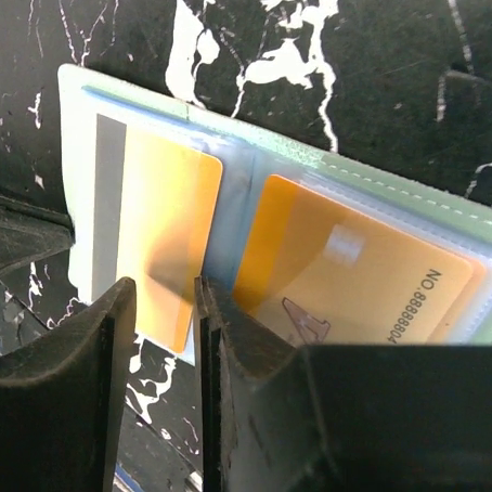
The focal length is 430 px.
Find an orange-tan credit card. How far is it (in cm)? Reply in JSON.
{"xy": [329, 275], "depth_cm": 11.7}
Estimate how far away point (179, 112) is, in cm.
13.4
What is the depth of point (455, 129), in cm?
9.4
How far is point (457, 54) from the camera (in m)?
0.088
